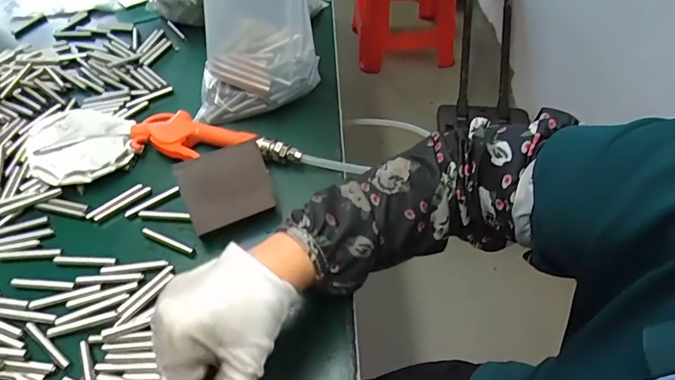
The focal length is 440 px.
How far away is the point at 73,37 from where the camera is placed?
0.66 metres

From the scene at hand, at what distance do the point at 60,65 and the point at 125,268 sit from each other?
14.68 inches

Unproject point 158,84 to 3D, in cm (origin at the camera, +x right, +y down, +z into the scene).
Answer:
(-23.2, -13.6, 56.7)

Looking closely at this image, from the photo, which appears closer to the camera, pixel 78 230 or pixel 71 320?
pixel 71 320

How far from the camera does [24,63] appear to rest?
0.59 m

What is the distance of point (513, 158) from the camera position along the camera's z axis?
293 millimetres

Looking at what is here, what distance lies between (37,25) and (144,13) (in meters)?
0.17

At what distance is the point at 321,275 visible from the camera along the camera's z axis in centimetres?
29.2

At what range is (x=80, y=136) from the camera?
487 millimetres

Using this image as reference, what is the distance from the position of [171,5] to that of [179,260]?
16.04 inches

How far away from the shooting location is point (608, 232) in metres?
0.24

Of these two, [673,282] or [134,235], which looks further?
[134,235]

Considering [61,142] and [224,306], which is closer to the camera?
[224,306]

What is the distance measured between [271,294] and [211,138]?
26.6 cm

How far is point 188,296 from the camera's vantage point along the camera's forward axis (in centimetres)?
26.4

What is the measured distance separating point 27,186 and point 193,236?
0.653 feet

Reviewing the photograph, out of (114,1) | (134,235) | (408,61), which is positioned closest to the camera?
(134,235)

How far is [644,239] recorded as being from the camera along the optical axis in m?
0.22

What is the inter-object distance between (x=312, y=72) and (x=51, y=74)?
1.164 feet

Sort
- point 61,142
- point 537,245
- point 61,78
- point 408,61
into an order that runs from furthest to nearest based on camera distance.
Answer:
point 408,61 > point 61,78 > point 61,142 > point 537,245

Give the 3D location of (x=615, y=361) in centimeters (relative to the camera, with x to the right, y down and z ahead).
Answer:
(15.0, 9.2, 23.6)

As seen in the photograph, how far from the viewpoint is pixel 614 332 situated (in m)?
0.24

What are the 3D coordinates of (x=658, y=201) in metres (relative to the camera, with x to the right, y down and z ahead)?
(0.158, 0.006, 0.215)
